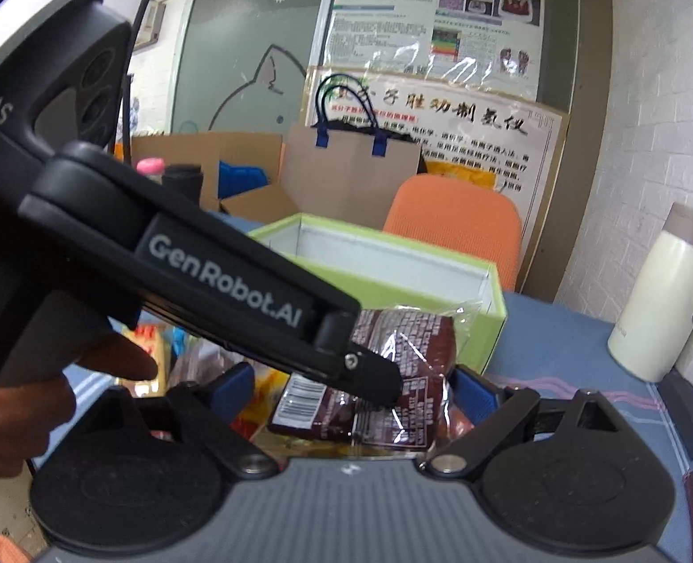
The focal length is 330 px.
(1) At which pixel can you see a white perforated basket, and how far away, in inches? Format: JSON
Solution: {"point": null, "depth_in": null}
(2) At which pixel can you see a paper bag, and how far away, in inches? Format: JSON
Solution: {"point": [343, 169], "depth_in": 38}
